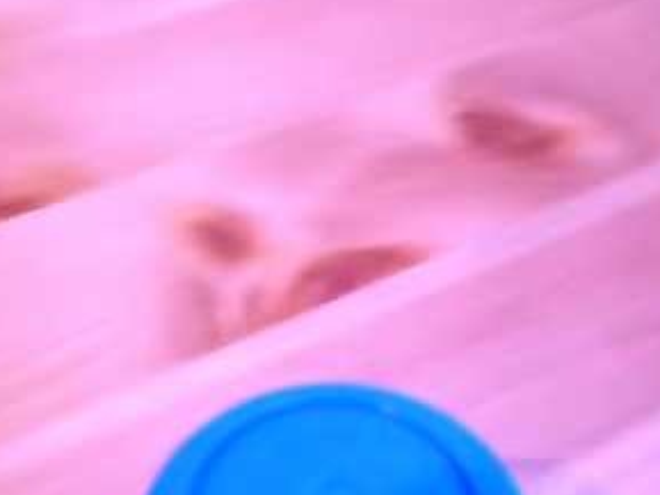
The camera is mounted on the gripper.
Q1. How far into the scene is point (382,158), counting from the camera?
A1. Approx. 8.3 inches

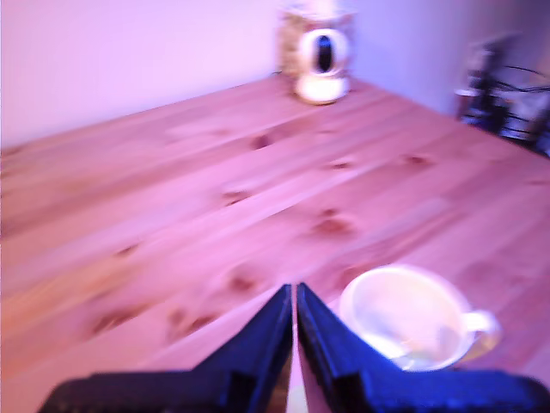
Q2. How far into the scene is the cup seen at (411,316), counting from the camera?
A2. Approx. 12.2 inches

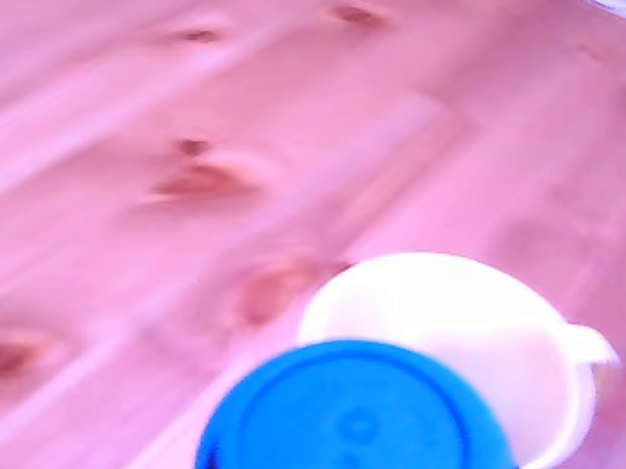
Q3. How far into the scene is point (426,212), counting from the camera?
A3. Approx. 16.0 inches

